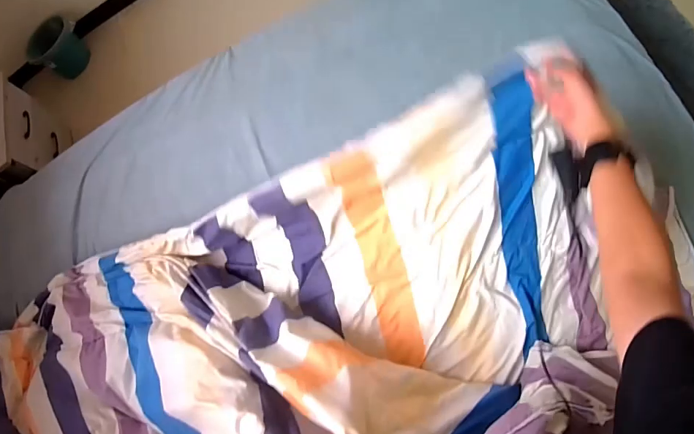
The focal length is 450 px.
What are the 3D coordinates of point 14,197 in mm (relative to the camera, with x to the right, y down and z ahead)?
(-1032, -81, 1125)

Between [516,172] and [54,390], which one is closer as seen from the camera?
[516,172]

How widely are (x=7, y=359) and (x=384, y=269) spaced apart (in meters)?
0.990

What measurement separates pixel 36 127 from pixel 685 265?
78.22 inches

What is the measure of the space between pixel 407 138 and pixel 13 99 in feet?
4.653

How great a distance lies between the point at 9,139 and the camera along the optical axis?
1.180m

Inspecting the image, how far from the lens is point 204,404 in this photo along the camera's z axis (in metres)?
0.765

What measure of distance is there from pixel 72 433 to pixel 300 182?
0.781 metres

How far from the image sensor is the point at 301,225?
873mm

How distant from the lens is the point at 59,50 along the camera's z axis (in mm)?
1515

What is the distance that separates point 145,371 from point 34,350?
391 millimetres

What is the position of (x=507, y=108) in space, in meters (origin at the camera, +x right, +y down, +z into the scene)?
(0.251, -0.170, 0.658)

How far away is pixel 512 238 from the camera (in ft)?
2.649

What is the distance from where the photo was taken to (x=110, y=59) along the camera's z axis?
1.805 m

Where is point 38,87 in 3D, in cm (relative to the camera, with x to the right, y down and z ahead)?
(-135.8, -60.8, 160.7)

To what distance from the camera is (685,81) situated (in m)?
1.437

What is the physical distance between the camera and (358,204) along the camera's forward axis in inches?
32.95

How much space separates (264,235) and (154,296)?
28.4cm

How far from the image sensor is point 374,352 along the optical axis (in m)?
0.855
